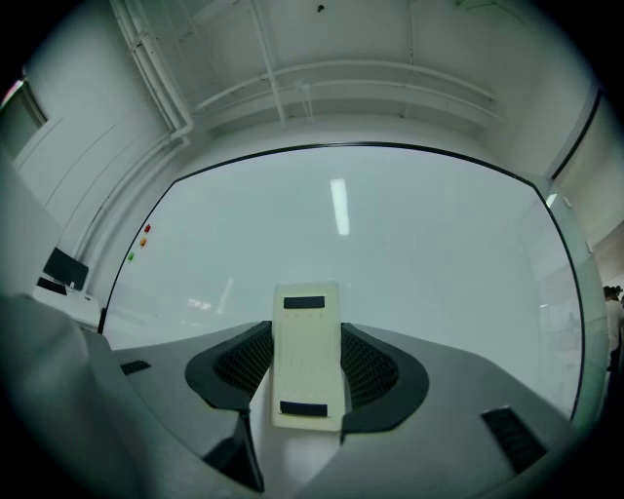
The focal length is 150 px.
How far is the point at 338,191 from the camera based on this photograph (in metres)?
0.20

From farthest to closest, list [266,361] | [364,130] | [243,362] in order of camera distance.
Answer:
[364,130] → [266,361] → [243,362]

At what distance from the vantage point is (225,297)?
0.16 metres

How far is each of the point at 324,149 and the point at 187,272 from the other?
34.1 centimetres

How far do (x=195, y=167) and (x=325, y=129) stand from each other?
58.85 inches

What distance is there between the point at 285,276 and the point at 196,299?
0.439 feet

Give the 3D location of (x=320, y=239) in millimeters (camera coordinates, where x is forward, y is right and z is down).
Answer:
(170, 11, -14)

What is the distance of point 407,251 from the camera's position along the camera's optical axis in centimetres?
14.0

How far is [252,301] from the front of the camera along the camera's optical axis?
0.492 feet

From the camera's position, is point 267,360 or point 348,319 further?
point 348,319

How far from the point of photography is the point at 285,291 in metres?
0.11

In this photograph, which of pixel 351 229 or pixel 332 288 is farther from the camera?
pixel 351 229

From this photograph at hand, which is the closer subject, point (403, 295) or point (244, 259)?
point (403, 295)

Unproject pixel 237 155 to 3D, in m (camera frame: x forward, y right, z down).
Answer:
(1.174, -0.701, -0.912)

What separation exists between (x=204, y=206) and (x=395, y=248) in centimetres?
36.0

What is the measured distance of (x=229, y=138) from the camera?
153.0 cm

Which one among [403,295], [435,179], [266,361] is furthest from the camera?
[435,179]

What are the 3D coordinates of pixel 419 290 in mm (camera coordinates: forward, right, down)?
(119, 104, 38)

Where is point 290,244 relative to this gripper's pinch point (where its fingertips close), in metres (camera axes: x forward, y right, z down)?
(0.068, -0.018, -0.061)

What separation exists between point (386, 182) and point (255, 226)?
202 mm

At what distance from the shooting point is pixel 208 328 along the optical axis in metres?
0.14

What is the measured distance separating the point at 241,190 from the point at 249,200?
0.154ft

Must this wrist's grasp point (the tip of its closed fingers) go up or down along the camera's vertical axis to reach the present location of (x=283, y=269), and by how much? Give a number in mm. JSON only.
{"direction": "up", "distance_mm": 32}

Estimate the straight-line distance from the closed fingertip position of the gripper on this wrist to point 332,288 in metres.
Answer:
0.03

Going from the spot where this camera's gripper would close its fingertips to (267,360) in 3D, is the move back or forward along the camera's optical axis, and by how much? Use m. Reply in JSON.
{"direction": "back", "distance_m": 0.021}

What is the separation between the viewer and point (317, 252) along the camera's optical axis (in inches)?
6.37

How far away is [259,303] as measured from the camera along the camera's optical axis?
0.15 metres
